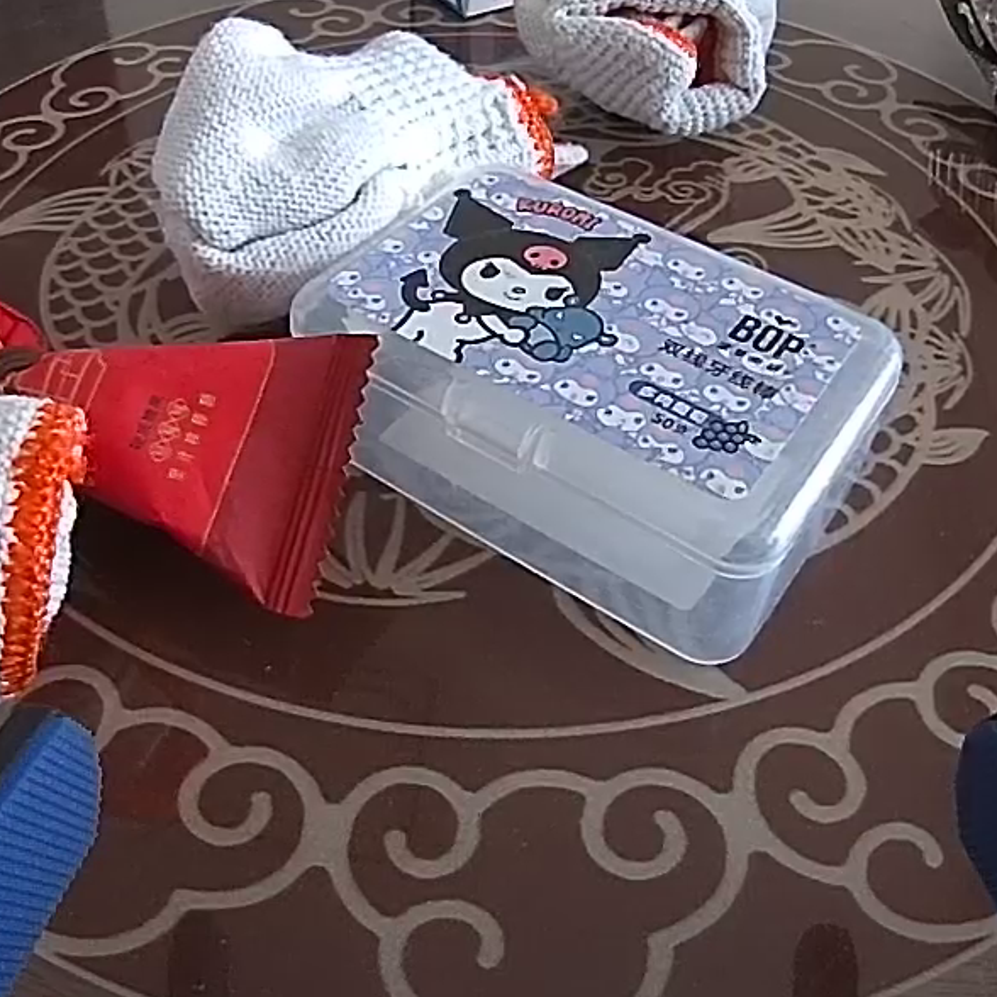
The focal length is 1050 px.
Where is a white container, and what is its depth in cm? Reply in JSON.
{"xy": [633, 411], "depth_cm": 15.3}
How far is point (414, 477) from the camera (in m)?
0.170
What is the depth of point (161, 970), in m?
0.121
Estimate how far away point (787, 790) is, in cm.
14.3
